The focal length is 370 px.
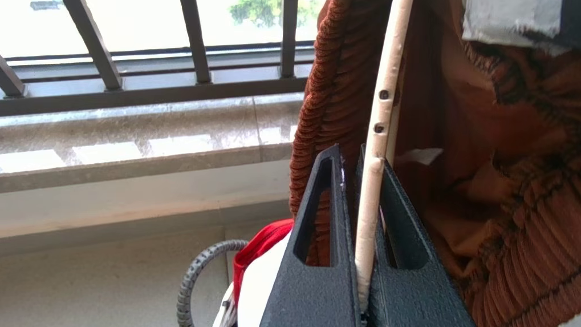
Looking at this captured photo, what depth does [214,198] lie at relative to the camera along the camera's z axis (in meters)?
0.721

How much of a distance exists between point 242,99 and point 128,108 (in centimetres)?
17.9

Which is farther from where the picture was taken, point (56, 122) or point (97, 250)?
point (97, 250)

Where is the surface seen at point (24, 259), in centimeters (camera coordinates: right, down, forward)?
(-50.8, 18.4, 73.7)

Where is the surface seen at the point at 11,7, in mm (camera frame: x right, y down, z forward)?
(-344, -192, 485)

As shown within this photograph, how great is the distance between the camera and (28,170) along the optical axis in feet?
1.787

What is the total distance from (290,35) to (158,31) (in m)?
0.188

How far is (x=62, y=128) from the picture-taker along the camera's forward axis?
0.581m

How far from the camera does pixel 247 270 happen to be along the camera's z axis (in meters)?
0.360

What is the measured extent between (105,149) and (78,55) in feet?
0.468

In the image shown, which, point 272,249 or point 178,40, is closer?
point 272,249

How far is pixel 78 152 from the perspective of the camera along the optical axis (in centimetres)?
56.4

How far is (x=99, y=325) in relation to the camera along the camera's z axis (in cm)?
68.4

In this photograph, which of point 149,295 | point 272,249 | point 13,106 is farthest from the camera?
point 149,295

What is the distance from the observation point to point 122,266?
2.434 feet

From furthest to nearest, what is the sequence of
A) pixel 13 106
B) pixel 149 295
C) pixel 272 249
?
pixel 149 295 → pixel 13 106 → pixel 272 249

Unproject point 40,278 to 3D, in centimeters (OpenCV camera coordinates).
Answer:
(-47.0, 21.8, 72.0)

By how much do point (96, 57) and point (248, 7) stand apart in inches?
8.46

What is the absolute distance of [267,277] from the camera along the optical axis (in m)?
0.354

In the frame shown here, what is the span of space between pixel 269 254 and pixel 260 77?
31.2 centimetres

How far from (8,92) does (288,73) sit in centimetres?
38.7

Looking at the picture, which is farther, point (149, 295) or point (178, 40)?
point (149, 295)

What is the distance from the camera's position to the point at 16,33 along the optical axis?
1.695ft
